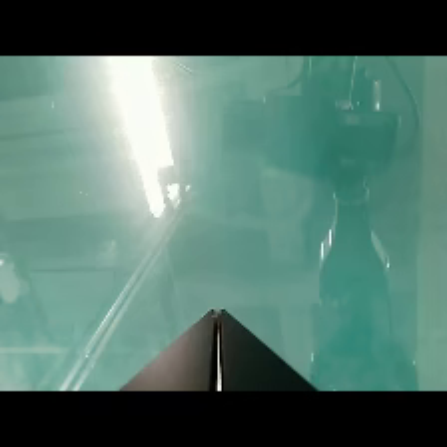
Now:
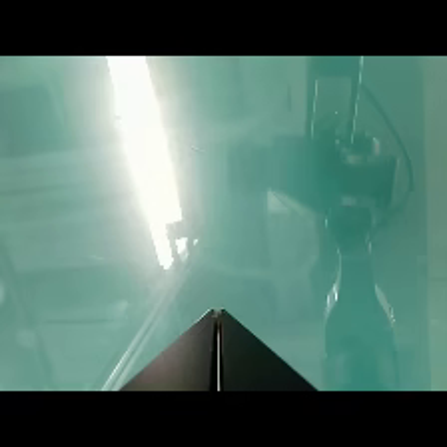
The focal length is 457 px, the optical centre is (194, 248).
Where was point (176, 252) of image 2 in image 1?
[168, 198]
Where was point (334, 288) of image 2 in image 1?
[329, 235]
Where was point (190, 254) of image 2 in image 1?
[182, 200]
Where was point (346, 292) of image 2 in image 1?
[339, 241]
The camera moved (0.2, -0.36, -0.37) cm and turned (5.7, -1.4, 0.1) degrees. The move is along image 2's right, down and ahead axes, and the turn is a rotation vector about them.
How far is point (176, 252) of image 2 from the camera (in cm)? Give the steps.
Match in image 1: (168, 198)
Lens distortion: small
Without the rotation = (168, 198) rotated by (-5.7, 1.4, -0.1) degrees = (179, 244)
Disparity in y = 244 − 252 = -8 px, too small to triangulate
Depth ≈ 28.0 cm
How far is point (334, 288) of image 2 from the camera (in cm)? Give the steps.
Match in image 1: (329, 235)
Lens distortion: small
Without the rotation = (329, 235) rotated by (-5.7, 1.4, -0.1) degrees = (342, 280)
Disparity in x = 342 − 334 = 8 px, too small to triangulate
Depth ≈ 26.7 cm
